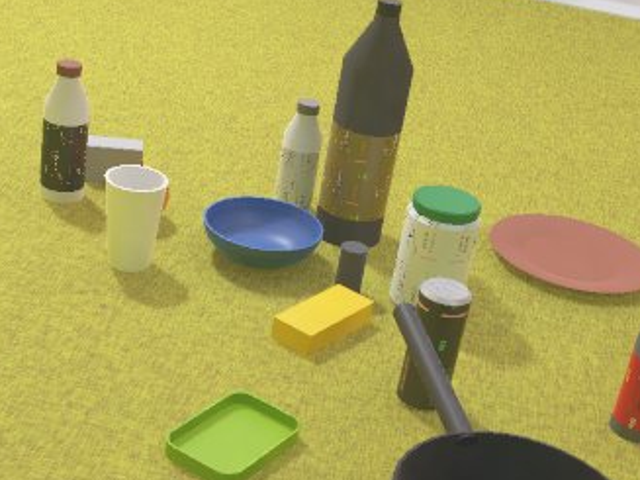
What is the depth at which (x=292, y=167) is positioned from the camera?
1.609 metres

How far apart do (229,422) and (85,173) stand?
51.3 cm

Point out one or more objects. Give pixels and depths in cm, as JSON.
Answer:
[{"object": "bowl", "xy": [261, 232], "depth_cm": 155.9}, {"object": "block", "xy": [321, 320], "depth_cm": 134.8}, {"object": "bottle", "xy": [65, 136], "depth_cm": 152.5}, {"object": "cup", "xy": [134, 214], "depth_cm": 139.1}]

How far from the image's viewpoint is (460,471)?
105.3 cm

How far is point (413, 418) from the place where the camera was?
1.251m

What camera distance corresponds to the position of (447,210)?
138.7cm

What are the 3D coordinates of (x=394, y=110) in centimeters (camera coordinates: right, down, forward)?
(9.0, -15.6, 150.5)

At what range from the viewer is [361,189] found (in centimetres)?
154.1

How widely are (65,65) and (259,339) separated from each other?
17.00 inches

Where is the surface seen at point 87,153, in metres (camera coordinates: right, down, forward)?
(-0.303, -0.112, 1.614)

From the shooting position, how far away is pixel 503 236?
1.659 metres

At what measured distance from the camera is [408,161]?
6.158 feet

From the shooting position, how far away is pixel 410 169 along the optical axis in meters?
1.850
